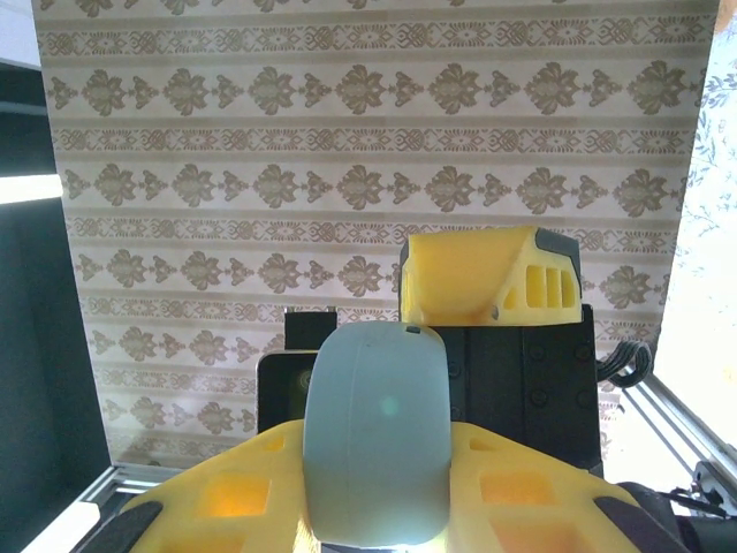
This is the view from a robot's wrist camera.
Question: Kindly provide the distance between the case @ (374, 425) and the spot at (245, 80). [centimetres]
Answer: 70.6 centimetres.

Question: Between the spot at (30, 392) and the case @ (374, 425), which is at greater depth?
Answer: The spot at (30, 392).

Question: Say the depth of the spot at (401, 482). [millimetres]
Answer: 68 millimetres.

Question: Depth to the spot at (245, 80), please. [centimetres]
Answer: 67.4 centimetres.

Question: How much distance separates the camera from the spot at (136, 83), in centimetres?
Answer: 69.6 centimetres.

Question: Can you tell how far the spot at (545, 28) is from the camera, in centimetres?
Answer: 60.7 centimetres.

